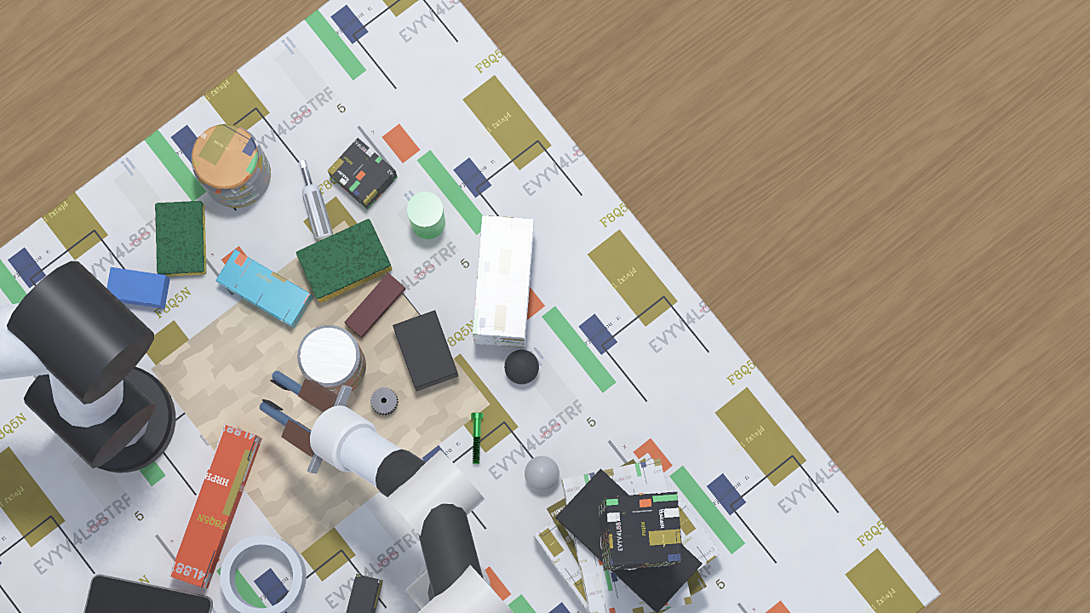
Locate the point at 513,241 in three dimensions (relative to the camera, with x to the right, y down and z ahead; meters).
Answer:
(-0.038, -0.078, 2.471)

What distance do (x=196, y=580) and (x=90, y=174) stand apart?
1230 mm

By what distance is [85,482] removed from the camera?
8.238 feet

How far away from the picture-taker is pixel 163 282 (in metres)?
2.52

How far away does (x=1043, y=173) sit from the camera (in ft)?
11.53

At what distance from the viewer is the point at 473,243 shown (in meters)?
2.56

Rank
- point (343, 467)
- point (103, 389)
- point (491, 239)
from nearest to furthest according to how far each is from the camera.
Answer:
point (103, 389), point (343, 467), point (491, 239)

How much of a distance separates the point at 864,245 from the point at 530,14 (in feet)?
2.29

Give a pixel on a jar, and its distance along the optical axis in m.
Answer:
(231,165), 2.458 m

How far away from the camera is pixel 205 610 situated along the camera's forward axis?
2482 millimetres

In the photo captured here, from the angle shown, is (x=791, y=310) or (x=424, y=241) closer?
(x=424, y=241)

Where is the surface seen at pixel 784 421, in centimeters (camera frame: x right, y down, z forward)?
(29.6, 14.2, 253.1)

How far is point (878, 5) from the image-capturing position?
139.98 inches

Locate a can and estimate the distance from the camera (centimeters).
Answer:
(331, 358), 242.6 centimeters

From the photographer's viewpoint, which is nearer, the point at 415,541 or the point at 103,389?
the point at 103,389

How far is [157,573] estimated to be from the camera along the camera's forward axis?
249.6cm

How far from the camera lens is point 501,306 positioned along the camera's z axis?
245.9 cm

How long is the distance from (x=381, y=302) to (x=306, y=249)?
11.3 centimetres

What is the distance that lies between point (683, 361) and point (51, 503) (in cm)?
79.4
